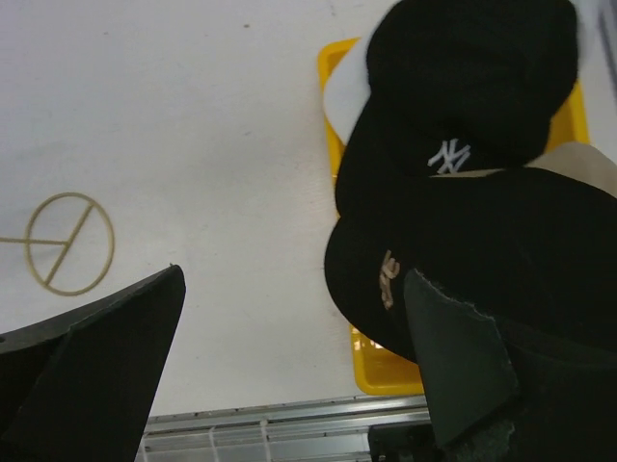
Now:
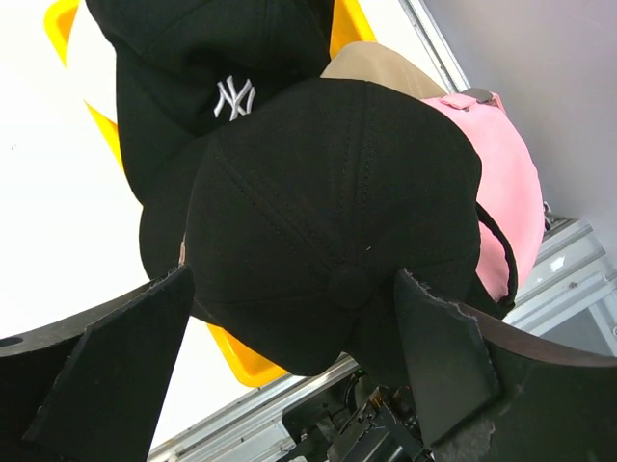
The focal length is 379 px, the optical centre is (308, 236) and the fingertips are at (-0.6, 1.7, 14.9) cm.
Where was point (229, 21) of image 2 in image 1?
[486, 103]
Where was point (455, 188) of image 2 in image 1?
out of view
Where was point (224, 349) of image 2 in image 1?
[354, 352]
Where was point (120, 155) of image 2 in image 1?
[335, 169]
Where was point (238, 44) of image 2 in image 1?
[484, 121]
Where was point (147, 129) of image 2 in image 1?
[369, 157]
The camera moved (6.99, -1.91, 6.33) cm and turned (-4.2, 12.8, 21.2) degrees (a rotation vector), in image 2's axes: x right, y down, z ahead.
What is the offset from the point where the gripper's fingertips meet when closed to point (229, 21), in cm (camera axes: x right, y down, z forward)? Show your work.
Match in image 1: (486, 103)
Lens distortion: small
Without the rotation = (486, 103) rotated by (4.2, -12.8, -21.2) degrees = (335, 41)
Shift in x = 335 − 229 = 106 px
Pixels from centre = 335 − 308 = 27 px
Depth = (focal length × move right − pixels from centre × move ahead) / shift = (379 × 6.99 − 27 × 6.33) / 106 = (2649.21 − 170.91) / 106 = 2478.3 / 106 = 23.4 cm
Right of the camera ≈ -4.9 cm
Down from the camera ≈ -13.5 cm
Offset = (right, down, depth) − fingertips = (-4.9, -13.5, 23.4) − (-0.6, 1.7, 14.9) = (-4.3, -15.2, 8.5) cm
Between the fingers? no
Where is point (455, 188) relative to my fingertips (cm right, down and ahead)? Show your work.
Match in image 1: out of view, so can't triangulate
Depth ≈ 14.7 cm
Right of the camera = (x − centre x) × depth / focal length = (455 − 308) × 14.7 / 379 = 5.7 cm
Down from the camera = (y − centre y) × depth / focal length = (188 − 236) × 14.7 / 379 = -1.9 cm
Offset = (right, down, depth) − fingertips = (5.7, -1.9, 14.7) − (-0.6, 1.7, 14.9) = (6.3, -3.6, -0.2) cm
Between the fingers? no
